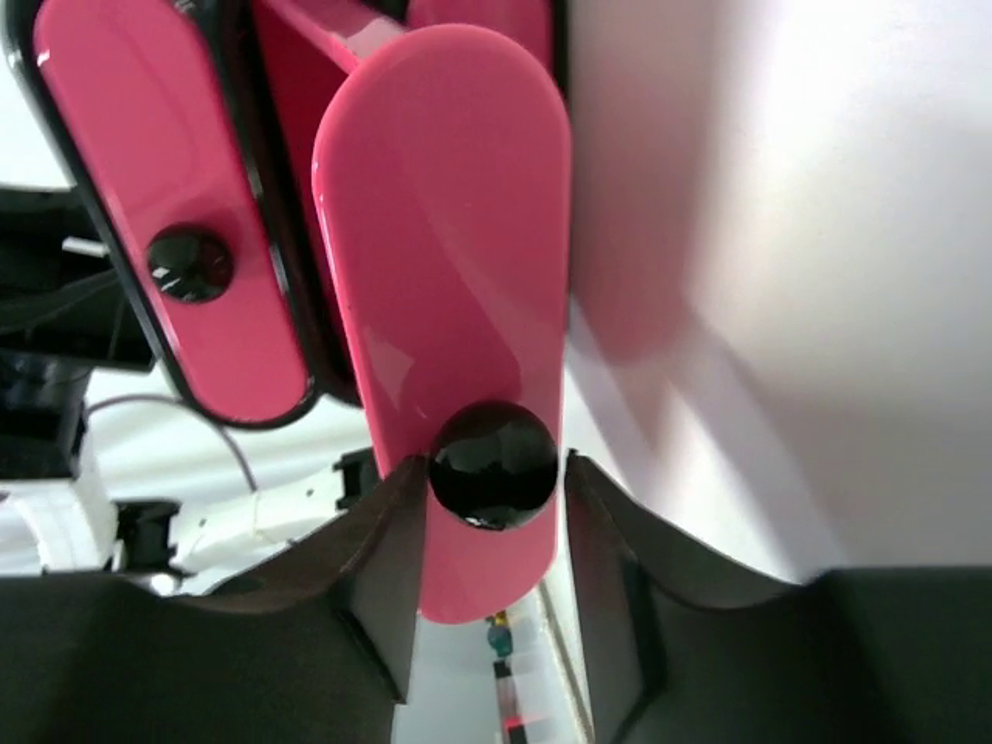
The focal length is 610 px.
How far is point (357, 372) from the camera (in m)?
0.133
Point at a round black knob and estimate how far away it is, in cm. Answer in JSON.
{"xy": [493, 458], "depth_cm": 13.4}
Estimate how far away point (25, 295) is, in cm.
33.0
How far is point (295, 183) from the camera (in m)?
0.241
